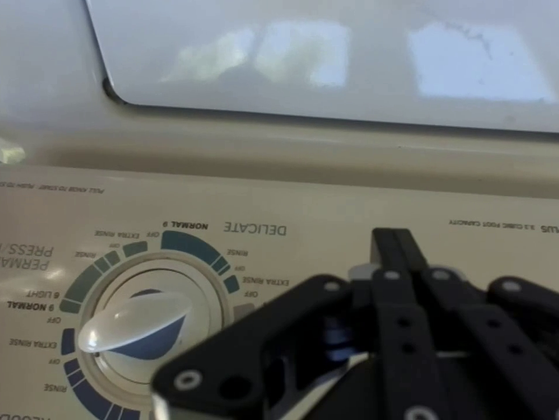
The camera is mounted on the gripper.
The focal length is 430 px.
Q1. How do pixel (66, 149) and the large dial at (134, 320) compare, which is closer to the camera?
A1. The large dial at (134, 320)

